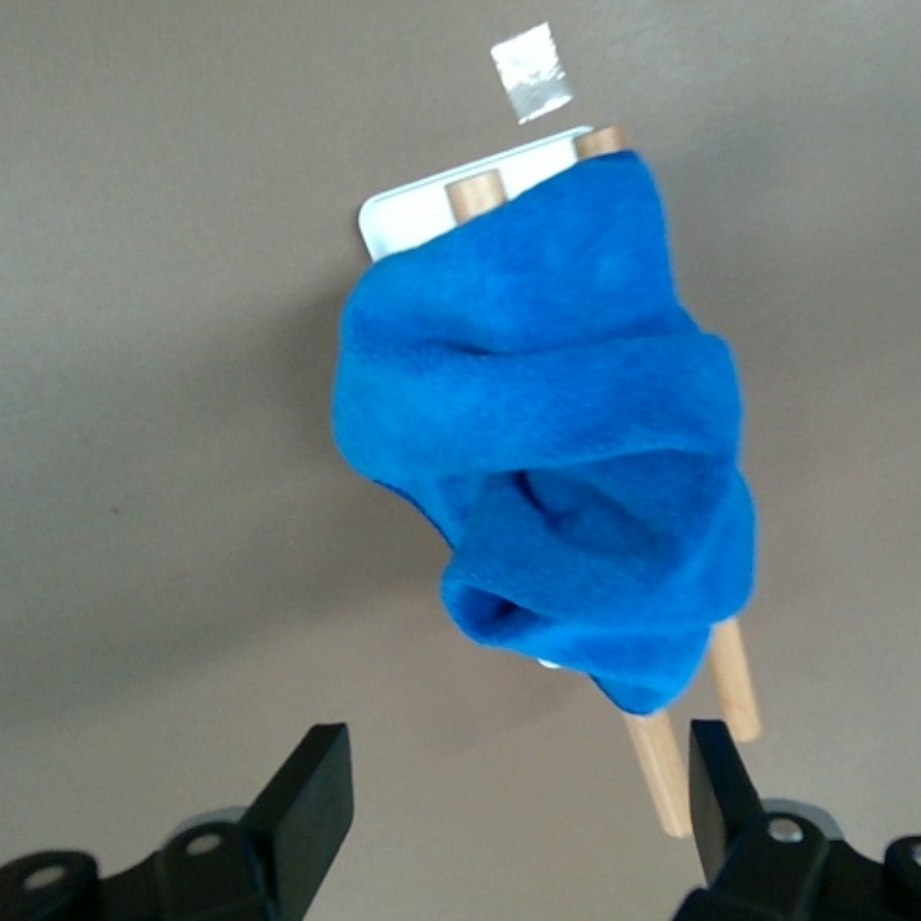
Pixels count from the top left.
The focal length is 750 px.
Which is nearer the fingertip pads, the towel at (543, 444) or the rods at (662, 766)?
[A] the rods
[B] the towel
[B]
